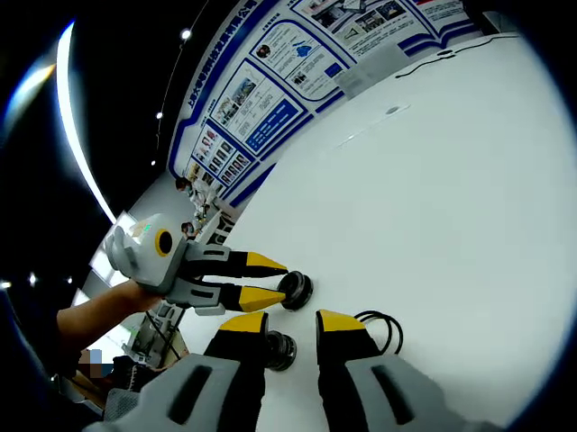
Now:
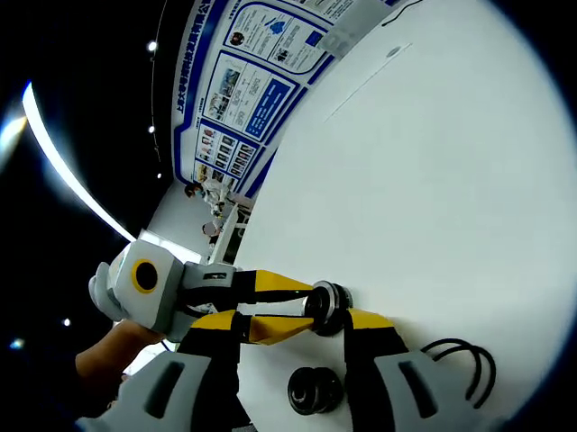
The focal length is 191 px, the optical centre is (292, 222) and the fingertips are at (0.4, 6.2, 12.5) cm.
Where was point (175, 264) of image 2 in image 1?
[182, 239]
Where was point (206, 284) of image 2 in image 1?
[206, 258]
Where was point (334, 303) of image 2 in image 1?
[300, 288]
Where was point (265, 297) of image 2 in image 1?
[252, 272]
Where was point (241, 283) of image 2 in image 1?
[234, 260]
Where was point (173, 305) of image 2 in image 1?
[176, 271]
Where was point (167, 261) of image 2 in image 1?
[178, 235]
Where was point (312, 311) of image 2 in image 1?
[283, 288]
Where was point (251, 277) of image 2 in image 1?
[243, 256]
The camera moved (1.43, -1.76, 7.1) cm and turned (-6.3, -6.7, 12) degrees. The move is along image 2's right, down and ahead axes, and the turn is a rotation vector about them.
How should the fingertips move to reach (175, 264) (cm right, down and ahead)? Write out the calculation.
Match in image 1: (182, 239)
Lens distortion: too large to triangulate
Depth ≈ 13.8 cm
Right of the camera ≈ -9.9 cm
Down from the camera ≈ 3.5 cm
From the fingertips = (right, down, depth) − fingertips = (-9.9, 3.5, 13.8) − (0.4, 6.2, 12.5) = (-10.3, -2.7, 1.3) cm
Between the fingers? no
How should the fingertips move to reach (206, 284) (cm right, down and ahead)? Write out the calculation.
Match in image 1: (206, 258)
Lens distortion: large, but it mostly cancels out here
Without the rotation = (206, 258) rotated by (6.3, 6.7, -12) degrees = (239, 249)
Shift in y = 249 − 284 = -35 px
Pixels from centre = 249 − 222 = 27 px
Depth = (focal length × move down − pixels from centre × move ahead) / shift = (191 × (-1.76) − 27 × 7.1) / (-35) = (-336.16 − 191.7) / (-35) = -527.86 / (-35) = 15.1 cm
Right of the camera ≈ -7.6 cm
Down from the camera ≈ 5.5 cm
From the fingertips = (right, down, depth) − fingertips = (-7.6, 5.5, 15.1) − (0.4, 6.2, 12.5) = (-8.0, -0.7, 2.6) cm
Between the fingers? no
